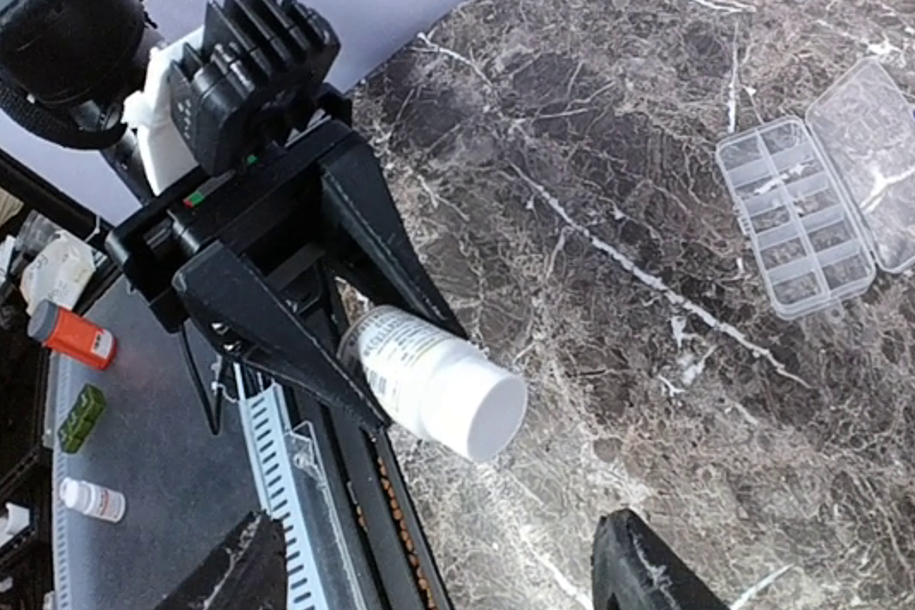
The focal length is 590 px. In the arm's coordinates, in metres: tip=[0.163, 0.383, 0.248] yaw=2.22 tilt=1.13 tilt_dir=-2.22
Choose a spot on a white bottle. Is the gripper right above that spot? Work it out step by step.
White bottle: pixel (431, 378)
Going straight down, the gripper lands at: (662, 568)
Error right in the image ≈ -0.027 m
Error up in the image ≈ 0.052 m
Image right, in the arm's axes = (cos(yaw), sin(yaw)) = (cos(2.22), sin(2.22)) = (-0.605, 0.797)
Image up, in the arm's axes = (-sin(yaw), cos(yaw)) = (-0.797, -0.605)
Move = error right · image right + error up · image up = -0.027 · (-0.605, 0.797) + 0.052 · (-0.797, -0.605) = (-0.025, -0.053) m
New position = tip + move = (0.163, 0.383) + (-0.025, -0.053) = (0.138, 0.330) m
Length of the move = √((-0.025)² + (-0.053)²) = 0.059 m
Lined up (within 0.02 m)? 0.059 ≥ 0.02, so no
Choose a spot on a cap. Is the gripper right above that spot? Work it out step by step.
Cap: pixel (474, 414)
Going straight down, the gripper lands at: (662, 568)
Error right in the image ≈ -0.016 m
Error up in the image ≈ 0.041 m
Image right, in the arm's axes = (cos(yaw), sin(yaw)) = (cos(2.22), sin(2.22)) = (-0.605, 0.797)
Image up, in the arm's axes = (-sin(yaw), cos(yaw)) = (-0.797, -0.605)
Move = error right · image right + error up · image up = -0.016 · (-0.605, 0.797) + 0.041 · (-0.797, -0.605) = (-0.023, -0.038) m
New position = tip + move = (0.163, 0.383) + (-0.023, -0.038) = (0.140, 0.345) m
Length of the move = √((-0.023)² + (-0.038)²) = 0.044 m
Lined up (within 0.02 m)? 0.044 ≥ 0.02, so no
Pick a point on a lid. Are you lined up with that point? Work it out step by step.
Lid: pixel (883, 148)
Going straight down, the gripper lands at: (662, 568)
Error right in the image ≈ 0.198 m
Error up in the image ≈ 0.213 m
Image right, in the arm's axes = (cos(yaw), sin(yaw)) = (cos(2.22), sin(2.22)) = (-0.605, 0.797)
Image up, in the arm's axes = (-sin(yaw), cos(yaw)) = (-0.797, -0.605)
Move = error right · image right + error up · image up = 0.198 · (-0.605, 0.797) + 0.213 · (-0.797, -0.605) = (-0.290, 0.029) m
New position = tip + move = (0.163, 0.383) + (-0.290, 0.029) = (-0.127, 0.412) m
Length of the move = √((-0.290)² + 0.029²) = 0.291 m
Lined up (within 0.02 m)? 0.291 ≥ 0.02, so no
